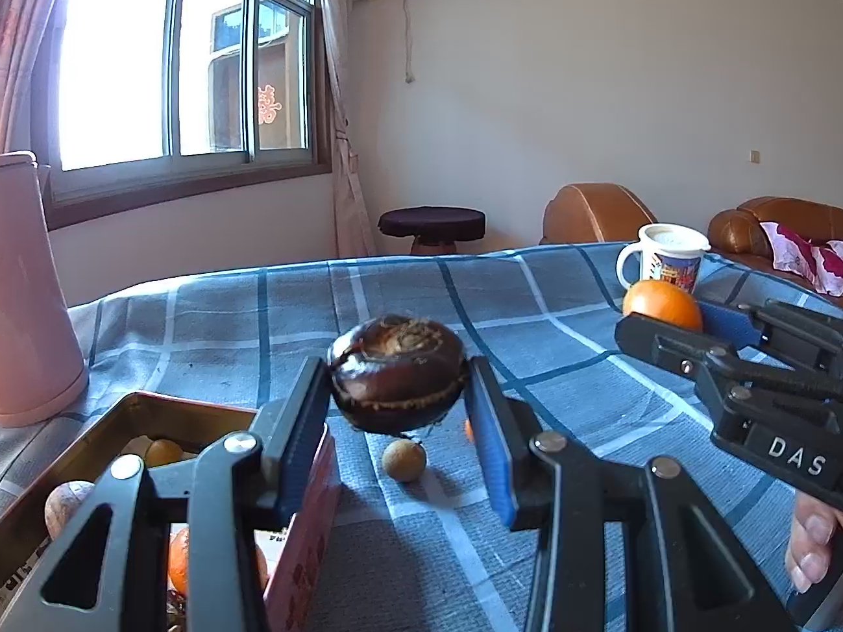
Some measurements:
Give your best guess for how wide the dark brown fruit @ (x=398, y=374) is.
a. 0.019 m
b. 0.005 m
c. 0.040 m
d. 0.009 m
c. 0.040 m

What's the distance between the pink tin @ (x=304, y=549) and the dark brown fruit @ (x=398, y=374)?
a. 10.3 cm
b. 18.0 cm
a. 10.3 cm

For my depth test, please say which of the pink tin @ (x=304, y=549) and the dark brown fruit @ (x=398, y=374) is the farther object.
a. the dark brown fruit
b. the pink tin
b. the pink tin

